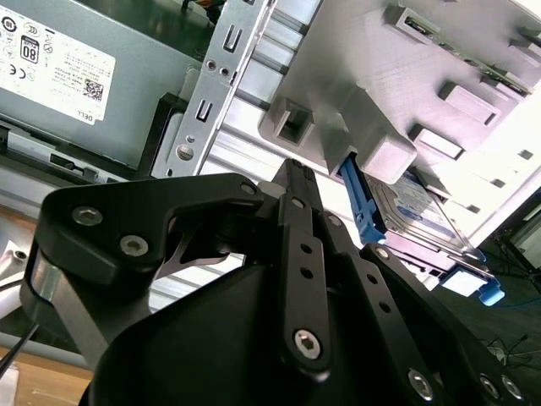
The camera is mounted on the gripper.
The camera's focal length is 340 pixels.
Seen from the camera, the surface at 434,76 lies at a depth of 12.4 inches.
Along the camera's viewing axis, the surface at 131,243 is 2.9 inches out.
The surface at 159,131 has a depth from the camera of 7.1 inches.
The camera's distance to the surface at 46,42 comes out to 6.7 inches.
Comparing the surface at 316,354 with the surface at 236,24, the object at greater depth is the surface at 236,24.
